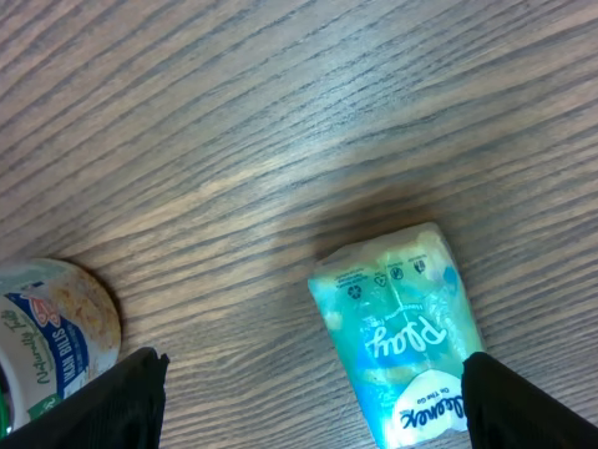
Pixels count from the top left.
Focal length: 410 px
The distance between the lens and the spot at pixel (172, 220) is 17.8 cm.
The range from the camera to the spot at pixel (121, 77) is 17.2 cm.
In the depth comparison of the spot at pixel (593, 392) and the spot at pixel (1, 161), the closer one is the spot at pixel (593, 392).
